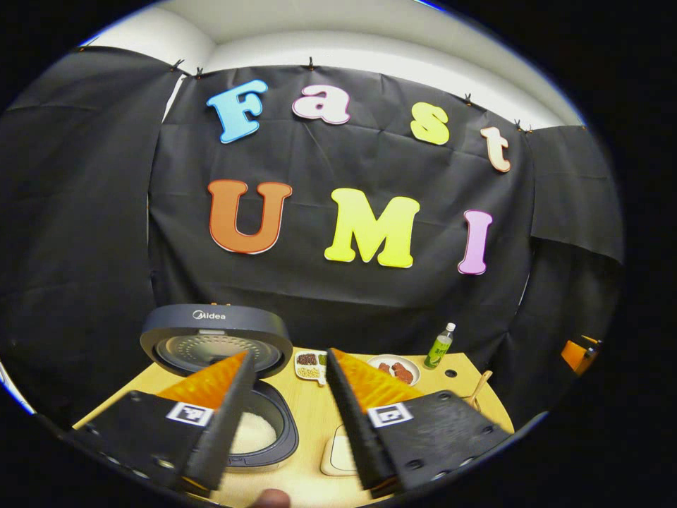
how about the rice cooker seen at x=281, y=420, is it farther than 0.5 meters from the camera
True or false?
False.
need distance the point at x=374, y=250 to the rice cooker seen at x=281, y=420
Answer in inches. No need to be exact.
26 inches.
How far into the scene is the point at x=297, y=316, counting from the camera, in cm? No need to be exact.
80 centimeters.
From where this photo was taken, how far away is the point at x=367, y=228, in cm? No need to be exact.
80 centimeters.
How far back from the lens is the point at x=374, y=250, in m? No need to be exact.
0.81 meters.
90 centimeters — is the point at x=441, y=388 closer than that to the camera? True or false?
True.
